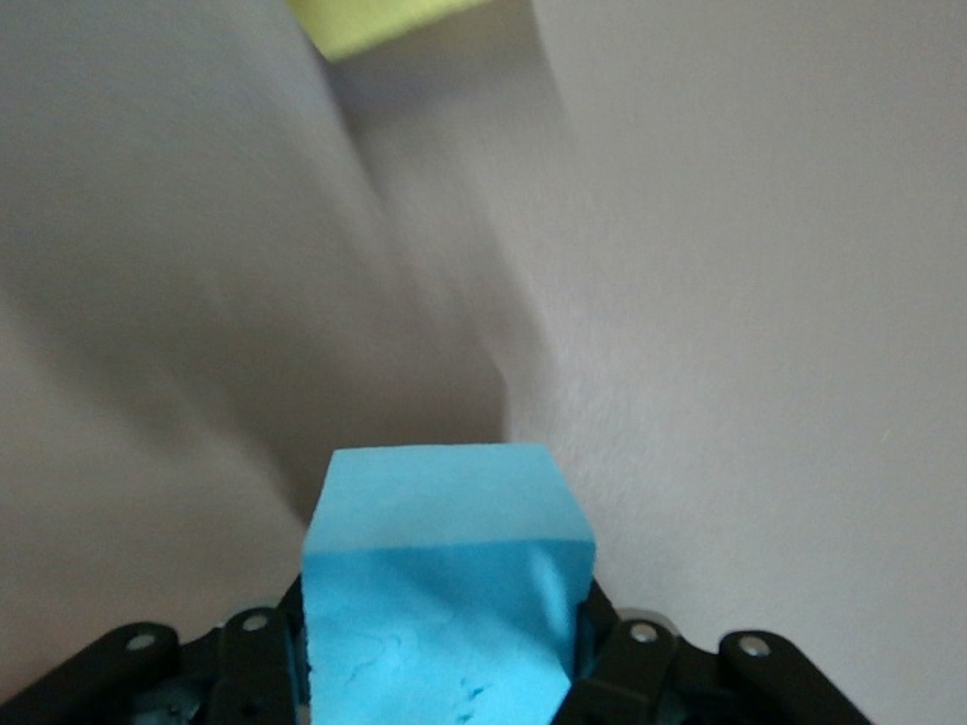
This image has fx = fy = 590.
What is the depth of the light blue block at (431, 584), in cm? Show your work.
Real span ≈ 5.9 cm
Edge pixels: (302, 584), (590, 584)
Span in the image = 590 - 302 = 288 px
Depth = focal length × real span / span in the image = 590 × 5.9 / 288 = 12.1 cm
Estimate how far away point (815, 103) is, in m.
0.177
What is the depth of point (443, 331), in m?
0.185
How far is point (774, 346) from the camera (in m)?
0.198
